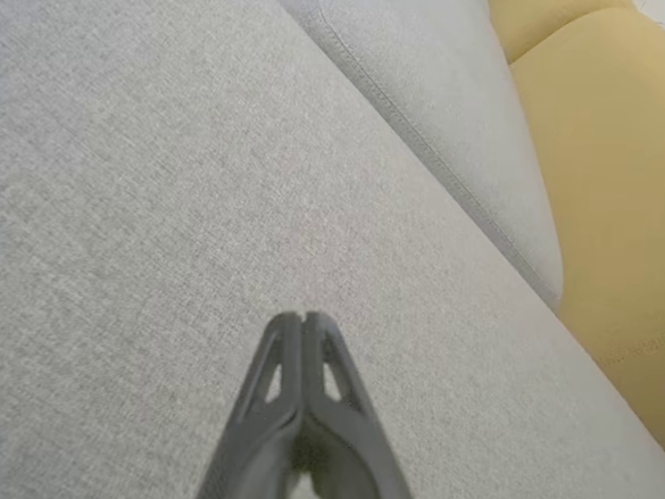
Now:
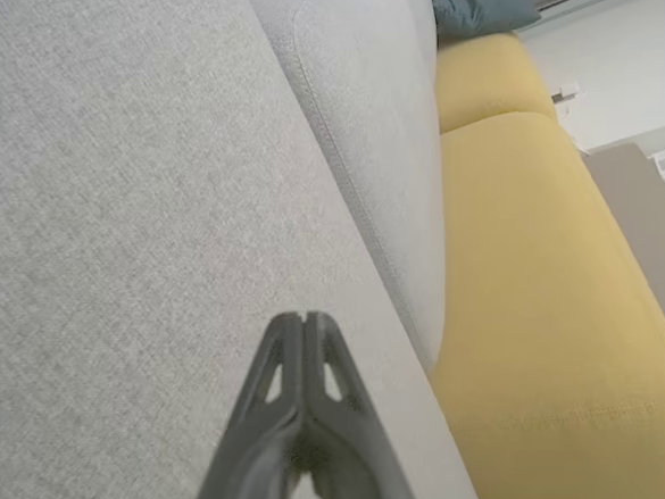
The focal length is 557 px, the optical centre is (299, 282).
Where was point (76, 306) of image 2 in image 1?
[147, 293]
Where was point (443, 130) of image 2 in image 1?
[511, 57]
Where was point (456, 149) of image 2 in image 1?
[530, 70]
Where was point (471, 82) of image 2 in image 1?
[529, 0]
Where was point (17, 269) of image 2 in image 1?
[83, 270]
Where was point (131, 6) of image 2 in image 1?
[138, 14]
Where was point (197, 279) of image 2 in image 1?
[262, 248]
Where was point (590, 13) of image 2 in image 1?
out of view
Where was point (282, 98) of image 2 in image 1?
[316, 64]
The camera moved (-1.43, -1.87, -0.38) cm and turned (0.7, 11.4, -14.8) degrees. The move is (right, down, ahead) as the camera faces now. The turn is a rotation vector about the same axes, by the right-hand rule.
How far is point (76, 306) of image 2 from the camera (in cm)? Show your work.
In image 1: (147, 293)
Lens distortion: small
Without the rotation = (147, 293) rotated by (-0.7, -11.4, 14.8) degrees = (22, 244)
Parallax in y = 244 - 306 = -62 px
Pixels from centre = 244 - 282 = -38 px
Depth = (focal length · move down - pixels from centre · move ahead) / parallax = (557 · (-1.87) - (-38) · (-0.38)) / (-62) = (-1041.59 - 14.44) / (-62) = -1056.03 / (-62) = 17.0 cm
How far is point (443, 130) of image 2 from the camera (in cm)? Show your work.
In image 1: (511, 57)
Lens distortion: small
Without the rotation = (511, 57) rotated by (-0.7, -11.4, 14.8) degrees = (437, 122)
Parallax in y = 122 - 130 = -8 px, too small to triangulate
Depth by eye ≈ 173.8 cm
